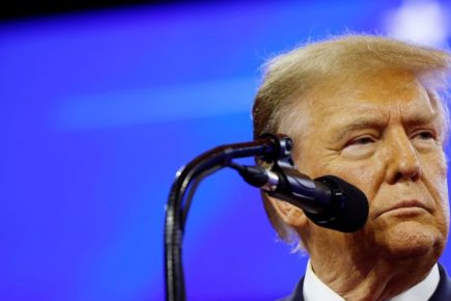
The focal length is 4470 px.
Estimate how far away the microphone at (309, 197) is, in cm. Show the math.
Edge pixels: (233, 163), (362, 228)
Actual size across the line of sight ≈ 13.9 cm
Size in pixels = sqrt((362 - 233)^2 + (228 - 163)^2) = 144 px
Depth = focal length * actual size / size in pixels = 4470 * 13.9 / 144 = 431.5 cm
